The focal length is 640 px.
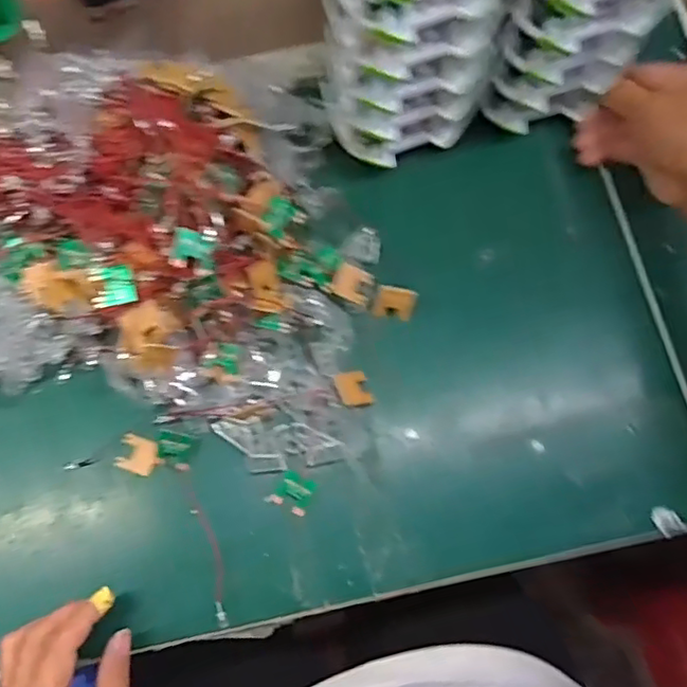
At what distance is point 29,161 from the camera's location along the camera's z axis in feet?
1.252

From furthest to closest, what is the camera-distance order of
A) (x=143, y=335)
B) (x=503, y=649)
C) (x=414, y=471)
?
(x=503, y=649) → (x=414, y=471) → (x=143, y=335)

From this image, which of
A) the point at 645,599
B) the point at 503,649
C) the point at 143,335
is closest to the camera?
the point at 143,335

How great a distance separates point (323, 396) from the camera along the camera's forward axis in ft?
1.509

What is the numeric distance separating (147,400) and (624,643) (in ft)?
3.250

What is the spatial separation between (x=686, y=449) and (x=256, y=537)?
314 millimetres

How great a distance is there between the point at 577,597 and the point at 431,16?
967mm

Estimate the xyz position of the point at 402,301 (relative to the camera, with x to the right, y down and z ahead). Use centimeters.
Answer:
(4.0, -2.8, 49.0)

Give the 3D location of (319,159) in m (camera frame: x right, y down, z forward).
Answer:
(-0.023, -0.136, 0.511)

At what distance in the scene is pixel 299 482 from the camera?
17.22 inches

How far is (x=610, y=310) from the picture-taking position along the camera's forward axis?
523 mm

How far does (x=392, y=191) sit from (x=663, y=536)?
0.315 m

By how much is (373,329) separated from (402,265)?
62 mm

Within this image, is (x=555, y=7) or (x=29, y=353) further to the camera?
(x=555, y=7)

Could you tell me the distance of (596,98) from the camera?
0.557 metres

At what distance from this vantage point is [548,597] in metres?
1.123

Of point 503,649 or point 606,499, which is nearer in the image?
point 606,499

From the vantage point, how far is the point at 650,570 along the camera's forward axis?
967 millimetres

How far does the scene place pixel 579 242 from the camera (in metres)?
0.542

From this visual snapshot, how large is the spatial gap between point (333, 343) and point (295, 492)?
4.38 inches

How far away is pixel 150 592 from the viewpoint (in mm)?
407

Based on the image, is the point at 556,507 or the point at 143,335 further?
the point at 556,507

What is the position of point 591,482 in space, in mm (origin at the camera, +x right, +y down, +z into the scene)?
(171, 101, 474)
